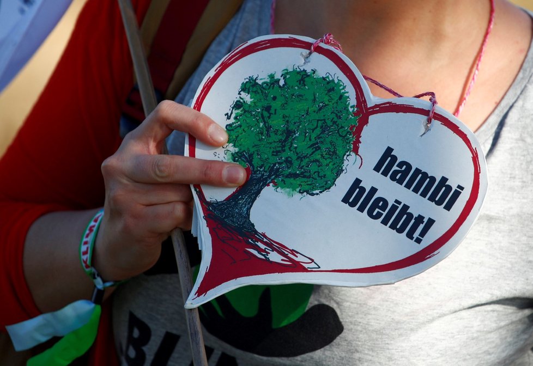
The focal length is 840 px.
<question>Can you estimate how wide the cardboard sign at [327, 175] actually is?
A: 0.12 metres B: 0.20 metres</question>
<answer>B</answer>
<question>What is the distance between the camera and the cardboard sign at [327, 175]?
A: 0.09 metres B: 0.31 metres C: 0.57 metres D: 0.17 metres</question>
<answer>C</answer>
